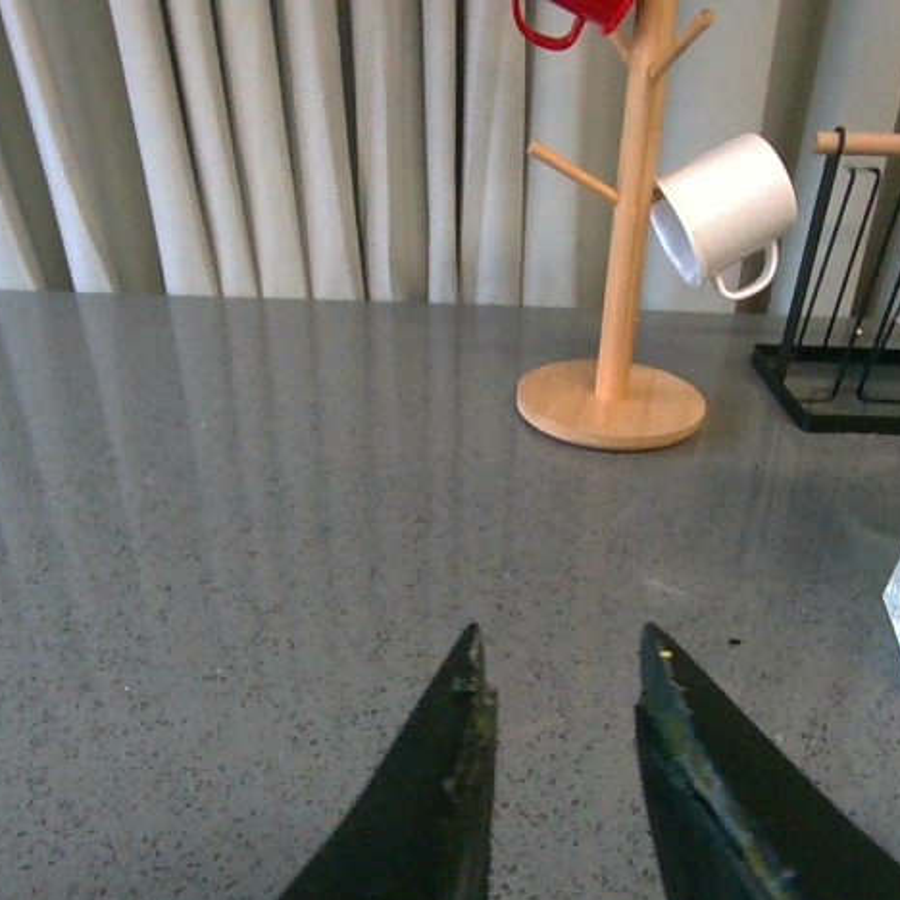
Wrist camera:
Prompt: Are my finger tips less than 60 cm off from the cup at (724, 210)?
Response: Yes

